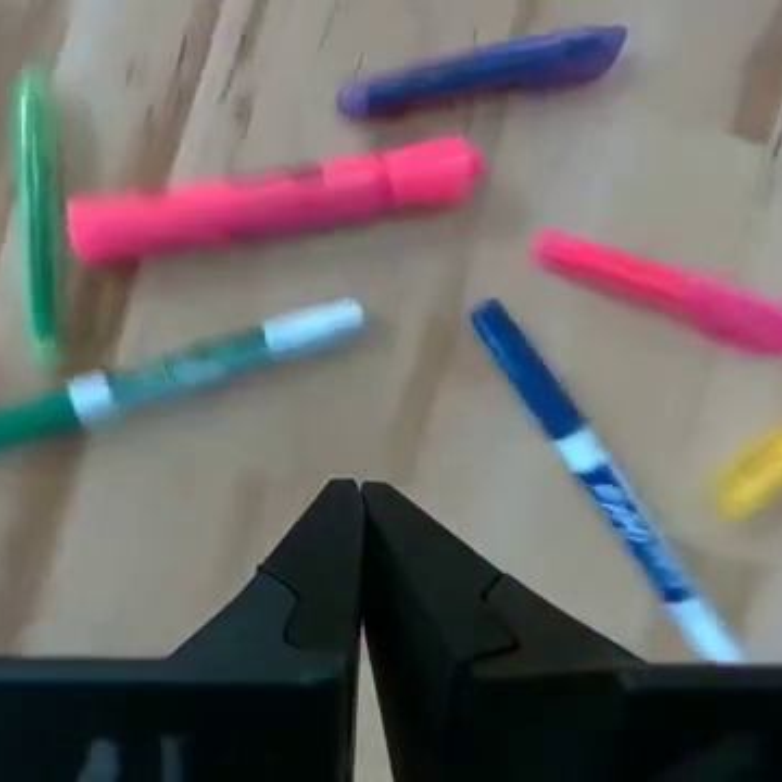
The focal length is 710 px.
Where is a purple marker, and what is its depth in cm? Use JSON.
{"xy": [563, 57], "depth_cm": 21.2}
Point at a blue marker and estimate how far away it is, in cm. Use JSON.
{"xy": [544, 394], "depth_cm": 21.0}
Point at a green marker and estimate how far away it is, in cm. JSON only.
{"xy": [98, 394], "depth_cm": 20.7}
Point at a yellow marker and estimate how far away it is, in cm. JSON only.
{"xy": [780, 463], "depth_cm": 21.1}
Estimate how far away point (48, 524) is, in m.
0.216
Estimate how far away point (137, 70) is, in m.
0.218
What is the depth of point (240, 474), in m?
0.217
